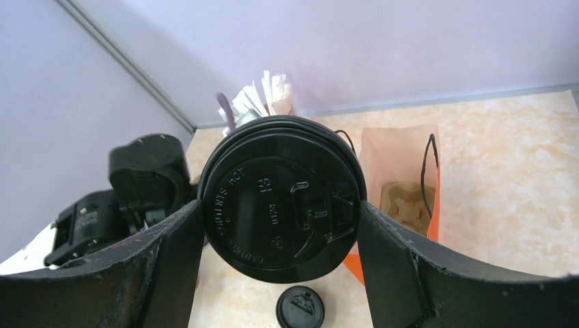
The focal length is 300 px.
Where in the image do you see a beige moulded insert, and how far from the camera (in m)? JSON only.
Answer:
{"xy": [404, 203], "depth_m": 0.618}

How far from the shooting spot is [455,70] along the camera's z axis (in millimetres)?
718

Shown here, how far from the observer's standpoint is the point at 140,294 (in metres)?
0.078

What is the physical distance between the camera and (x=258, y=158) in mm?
138

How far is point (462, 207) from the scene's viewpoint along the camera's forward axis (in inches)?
23.95

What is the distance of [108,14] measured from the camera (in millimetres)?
814

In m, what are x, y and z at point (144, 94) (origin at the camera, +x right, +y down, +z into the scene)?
(-0.498, -0.244, 1.006)

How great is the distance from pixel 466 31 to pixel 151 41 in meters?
0.826

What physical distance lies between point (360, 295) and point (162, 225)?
571mm

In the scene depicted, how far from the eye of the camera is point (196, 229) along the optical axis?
125 mm

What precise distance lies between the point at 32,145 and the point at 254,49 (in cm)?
60.4

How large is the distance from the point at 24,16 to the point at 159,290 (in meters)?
0.956

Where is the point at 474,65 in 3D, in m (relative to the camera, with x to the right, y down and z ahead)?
(0.440, -0.238, 0.696)

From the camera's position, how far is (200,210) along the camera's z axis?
0.132m

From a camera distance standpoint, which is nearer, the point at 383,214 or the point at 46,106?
the point at 383,214

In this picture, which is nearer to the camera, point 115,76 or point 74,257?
point 74,257

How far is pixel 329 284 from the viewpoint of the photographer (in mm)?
627

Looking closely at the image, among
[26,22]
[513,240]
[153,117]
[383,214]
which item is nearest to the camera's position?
[383,214]
